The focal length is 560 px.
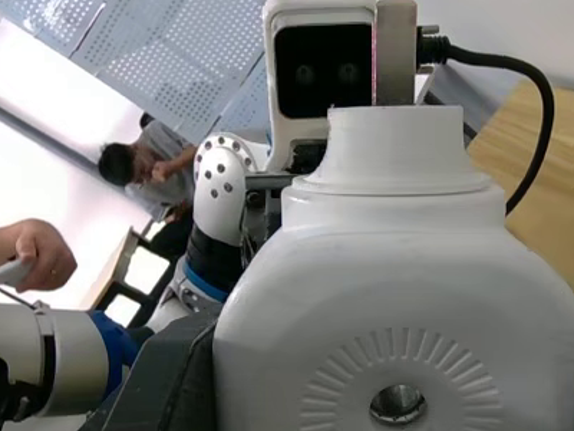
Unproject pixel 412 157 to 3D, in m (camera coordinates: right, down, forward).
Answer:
(0.019, -0.009, 0.084)

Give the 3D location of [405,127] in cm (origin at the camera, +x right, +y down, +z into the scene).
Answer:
(1.8, -1.3, 8.5)

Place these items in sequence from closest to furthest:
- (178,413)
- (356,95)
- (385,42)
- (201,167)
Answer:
(178,413), (385,42), (356,95), (201,167)

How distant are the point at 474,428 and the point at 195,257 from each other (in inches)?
13.03

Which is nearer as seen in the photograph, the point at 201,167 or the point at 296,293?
the point at 296,293

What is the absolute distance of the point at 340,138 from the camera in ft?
0.293

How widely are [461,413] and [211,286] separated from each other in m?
0.326

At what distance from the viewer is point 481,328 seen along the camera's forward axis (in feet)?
0.253

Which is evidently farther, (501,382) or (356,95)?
(356,95)

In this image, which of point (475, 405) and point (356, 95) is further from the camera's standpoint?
point (356, 95)

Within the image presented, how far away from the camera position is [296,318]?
0.261ft

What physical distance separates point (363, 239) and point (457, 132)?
0.073 feet

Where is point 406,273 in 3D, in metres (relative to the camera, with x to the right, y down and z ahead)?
(0.017, 0.008, 0.078)

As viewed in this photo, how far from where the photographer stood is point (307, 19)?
0.705 feet

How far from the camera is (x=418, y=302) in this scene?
3.07 inches

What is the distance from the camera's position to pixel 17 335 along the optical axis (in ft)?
1.036

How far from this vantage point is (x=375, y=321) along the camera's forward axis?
79 mm

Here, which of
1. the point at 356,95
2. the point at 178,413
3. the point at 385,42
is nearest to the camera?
the point at 178,413

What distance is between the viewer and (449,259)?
0.078 m

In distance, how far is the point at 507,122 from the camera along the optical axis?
2.312ft

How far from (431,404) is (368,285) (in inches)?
0.80

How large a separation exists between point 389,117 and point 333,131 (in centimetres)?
1.0

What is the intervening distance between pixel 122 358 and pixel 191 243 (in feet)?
0.307
